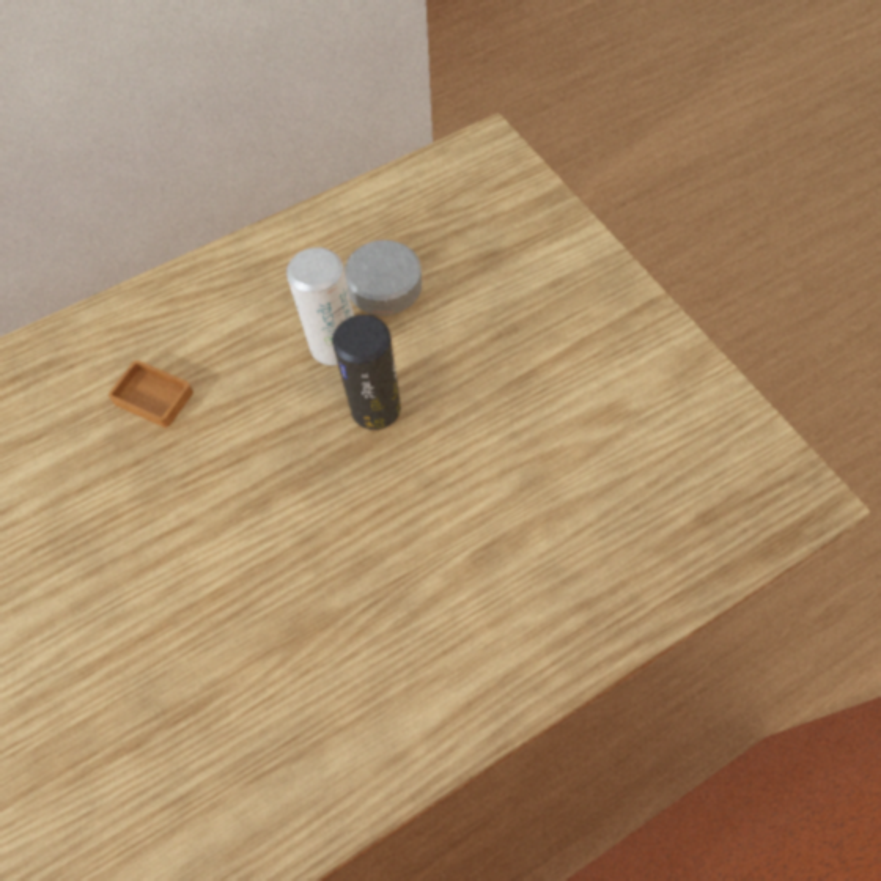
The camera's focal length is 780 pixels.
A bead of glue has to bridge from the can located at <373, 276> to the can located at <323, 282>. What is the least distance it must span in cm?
2.7

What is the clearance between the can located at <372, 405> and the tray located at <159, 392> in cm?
17.1

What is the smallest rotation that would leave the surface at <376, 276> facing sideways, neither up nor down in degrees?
90

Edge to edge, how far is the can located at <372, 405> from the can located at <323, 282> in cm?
4.0

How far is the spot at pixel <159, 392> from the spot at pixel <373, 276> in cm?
26.1

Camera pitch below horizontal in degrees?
63

